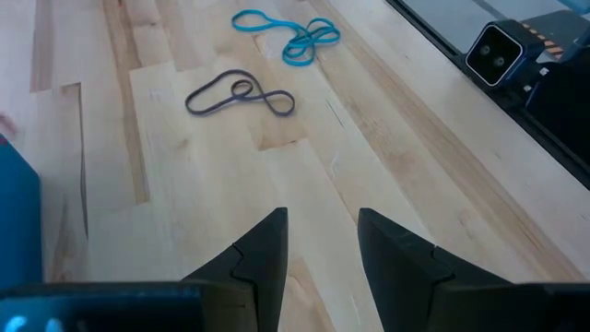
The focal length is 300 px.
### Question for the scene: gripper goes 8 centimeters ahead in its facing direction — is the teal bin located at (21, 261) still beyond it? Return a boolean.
False

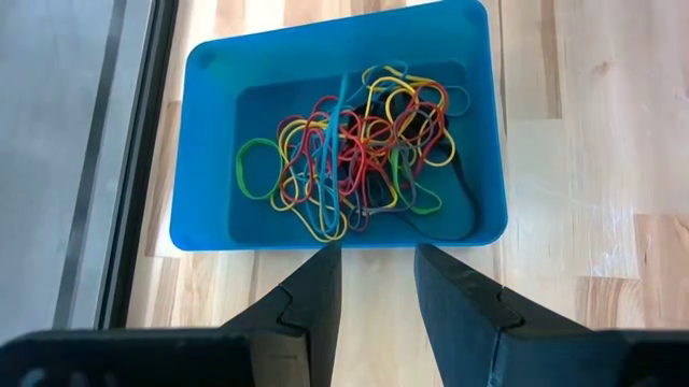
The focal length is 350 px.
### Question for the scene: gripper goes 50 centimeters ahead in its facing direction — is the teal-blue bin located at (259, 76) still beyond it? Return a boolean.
False

